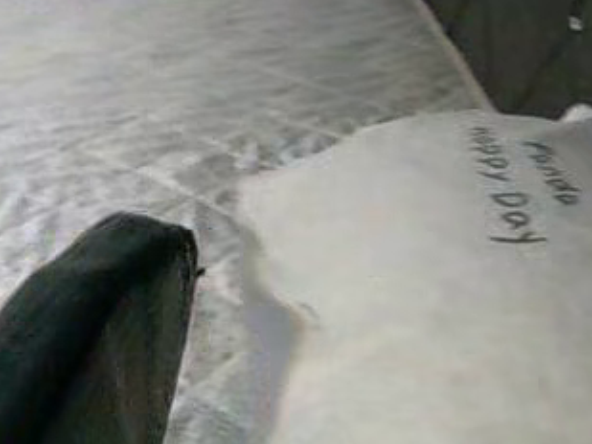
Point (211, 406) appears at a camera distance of 23 inches.
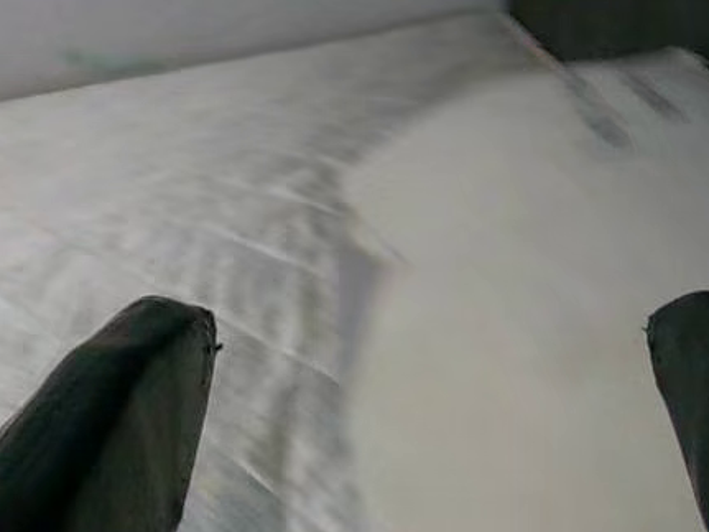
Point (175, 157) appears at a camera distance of 35 inches.
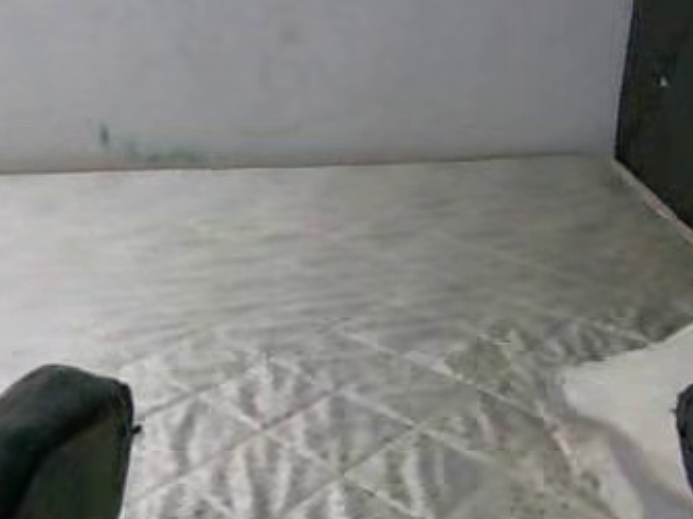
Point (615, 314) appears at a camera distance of 36 inches.
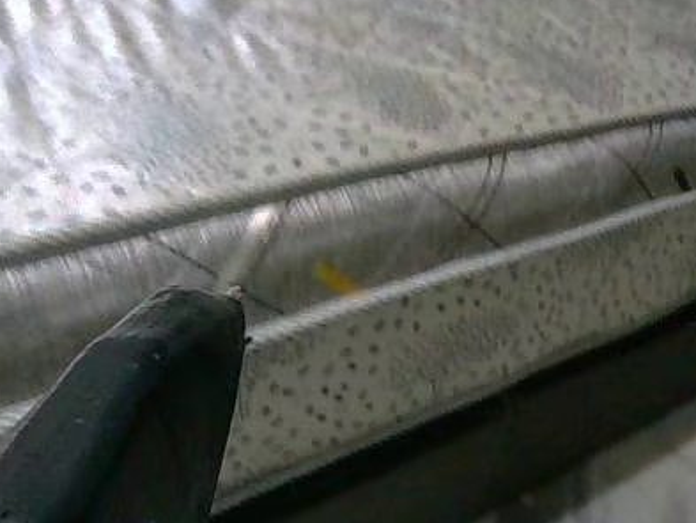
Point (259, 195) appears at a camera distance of 15 inches.
